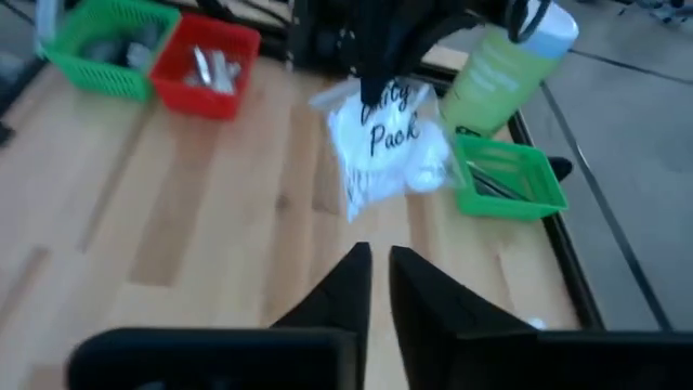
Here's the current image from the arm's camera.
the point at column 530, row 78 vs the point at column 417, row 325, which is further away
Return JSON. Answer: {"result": "point at column 530, row 78"}
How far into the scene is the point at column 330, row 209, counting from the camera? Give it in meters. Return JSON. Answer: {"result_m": 0.448}
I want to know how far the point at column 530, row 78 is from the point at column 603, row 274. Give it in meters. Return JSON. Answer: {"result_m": 1.696}
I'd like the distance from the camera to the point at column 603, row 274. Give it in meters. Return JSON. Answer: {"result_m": 1.710}
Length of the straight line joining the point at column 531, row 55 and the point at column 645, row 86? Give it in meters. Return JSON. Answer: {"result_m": 3.628}
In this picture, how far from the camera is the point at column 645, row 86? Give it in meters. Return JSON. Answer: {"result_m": 3.052}
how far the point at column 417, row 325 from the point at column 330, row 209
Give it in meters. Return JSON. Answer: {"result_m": 0.375}
